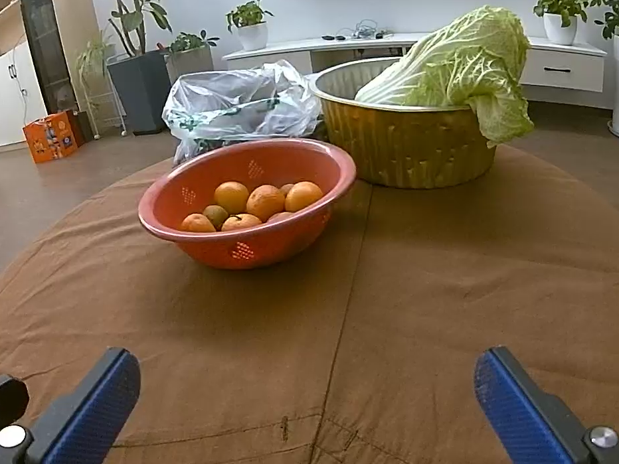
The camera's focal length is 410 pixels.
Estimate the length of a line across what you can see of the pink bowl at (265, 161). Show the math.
Physical size ~ 16.8 cm
Edge pixels: (147, 229), (353, 180)
Size in pixels = sqrt((353 - 147)**2 + (229 - 180)**2) = 212 px
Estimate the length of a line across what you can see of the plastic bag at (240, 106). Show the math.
Physical size ~ 17.6 cm
Edge pixels: (165, 123), (309, 91)
Size in pixels = sqrt((309 - 165)**2 + (123 - 91)**2) = 148 px
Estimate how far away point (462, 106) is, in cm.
34.2
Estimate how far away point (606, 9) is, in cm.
153.5
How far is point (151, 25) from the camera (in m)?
2.396
